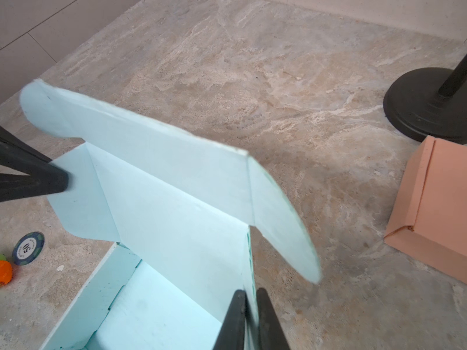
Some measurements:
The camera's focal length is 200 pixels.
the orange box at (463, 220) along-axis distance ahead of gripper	3 inches
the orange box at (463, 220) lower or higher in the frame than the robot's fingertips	higher
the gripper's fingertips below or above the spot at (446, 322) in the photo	above
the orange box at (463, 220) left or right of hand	right
